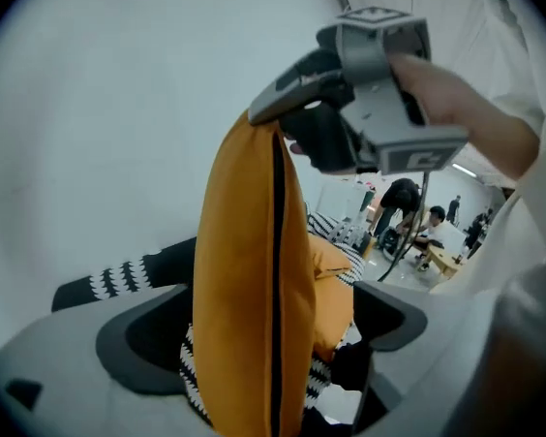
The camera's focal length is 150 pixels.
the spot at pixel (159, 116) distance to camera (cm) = 29.4
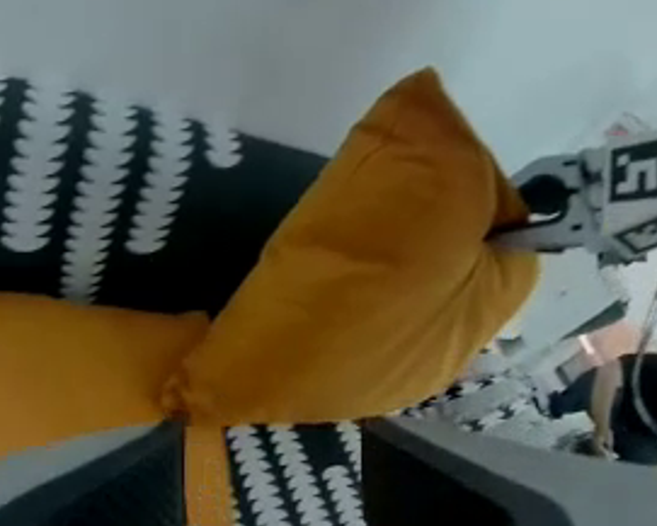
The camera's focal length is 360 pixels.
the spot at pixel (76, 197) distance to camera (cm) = 31.8
